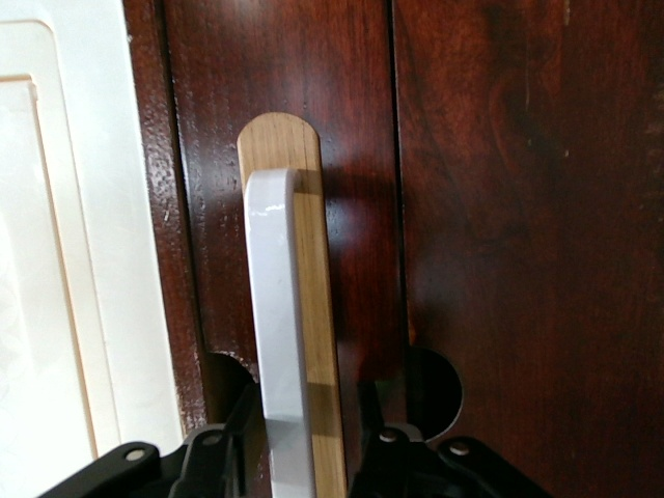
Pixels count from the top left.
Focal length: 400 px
Nearer to camera: the surface at (141, 218), or the surface at (636, 74)?
The surface at (636, 74).
How far do you reckon the surface at (319, 435) is from the surface at (457, 421)?
55 millimetres.
Tell me the depth offset from the surface at (283, 314) to the surface at (457, 421).
33 millimetres.
Distance of the surface at (103, 357) from the lens?
168 millimetres.
What's the distance to the surface at (62, 347) from the camera position?
169 millimetres.
what depth is the surface at (319, 435) at
161 millimetres.
